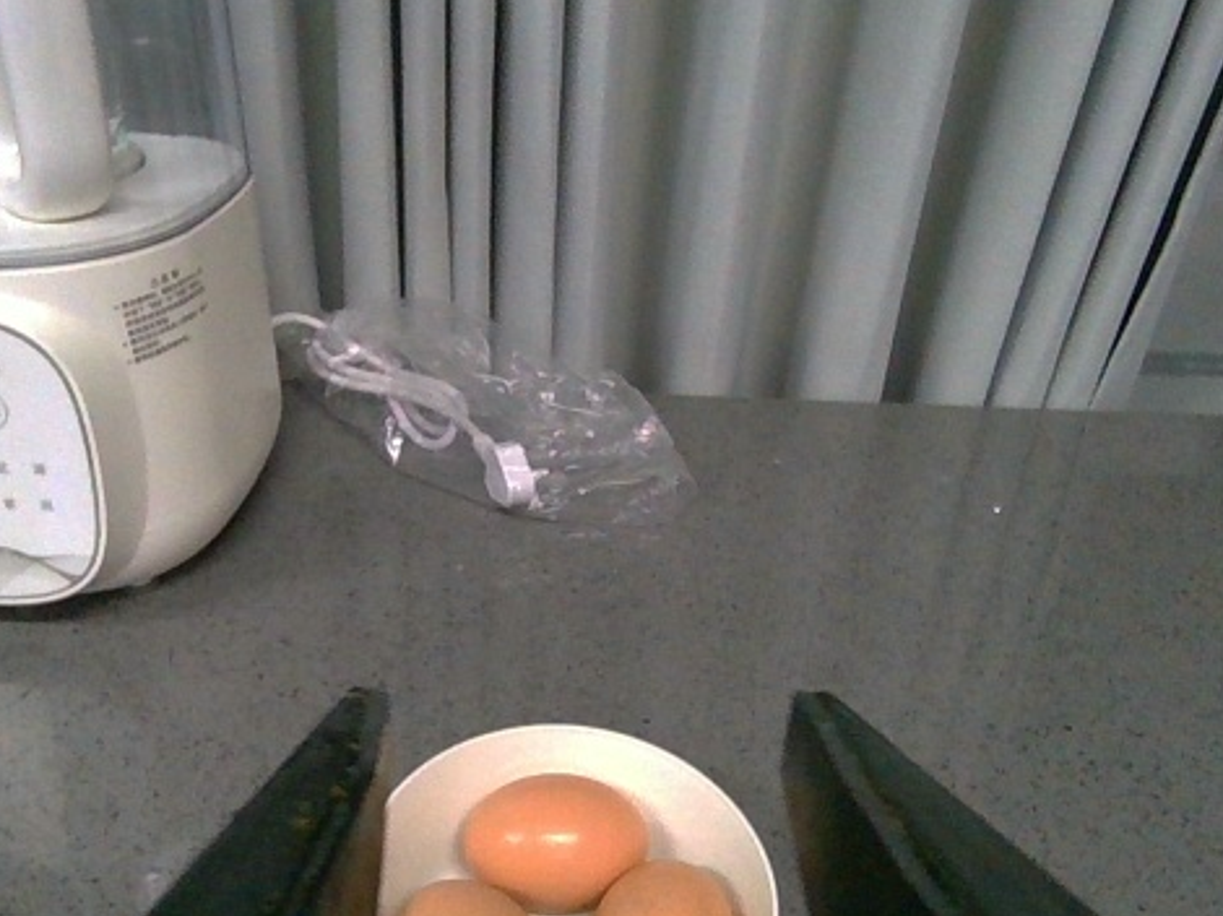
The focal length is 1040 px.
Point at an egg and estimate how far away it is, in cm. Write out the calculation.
Position in the image: (550, 839)
Edges: (502, 787), (605, 890)
Size in the image = sqrt((605 - 502)^2 + (890 - 787)^2) = 146 px
Real size ≈ 4.4 cm
Depth = focal length * real size / size in the image = 1040 * 4.4 / 146 = 31.3 cm
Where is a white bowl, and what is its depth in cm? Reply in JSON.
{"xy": [696, 823], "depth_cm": 32.0}
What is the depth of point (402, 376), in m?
0.612
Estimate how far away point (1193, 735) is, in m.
0.411
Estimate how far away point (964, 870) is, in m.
0.073
